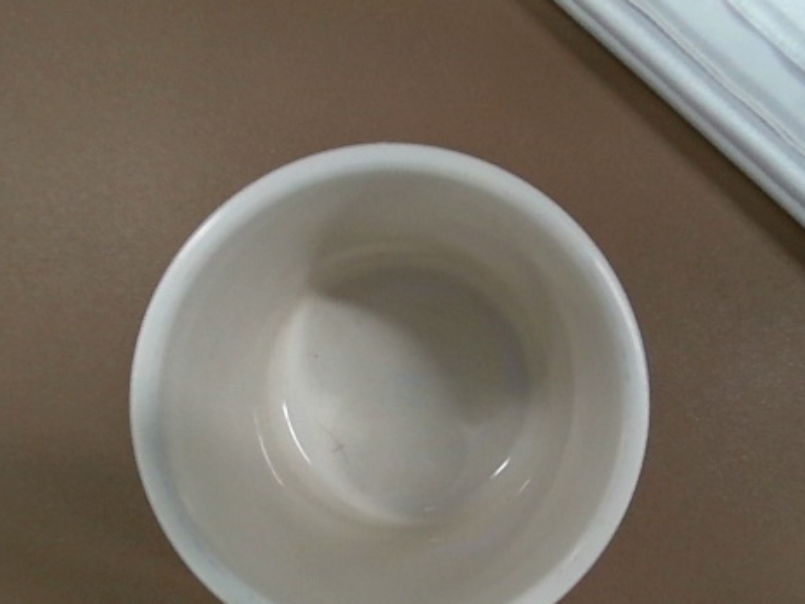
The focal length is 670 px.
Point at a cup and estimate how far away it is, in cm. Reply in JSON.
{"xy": [388, 395], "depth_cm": 20.0}
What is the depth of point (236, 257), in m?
0.144
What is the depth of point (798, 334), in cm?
21.0
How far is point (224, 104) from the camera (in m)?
0.223
